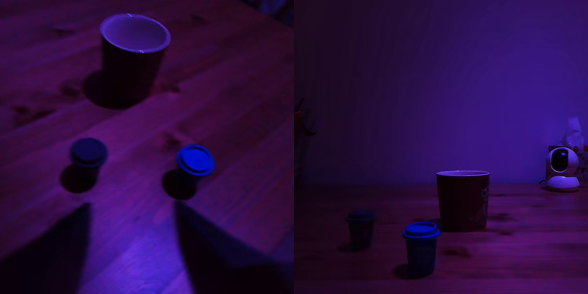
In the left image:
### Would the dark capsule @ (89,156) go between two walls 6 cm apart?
yes

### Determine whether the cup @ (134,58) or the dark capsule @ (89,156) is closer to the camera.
dark capsule

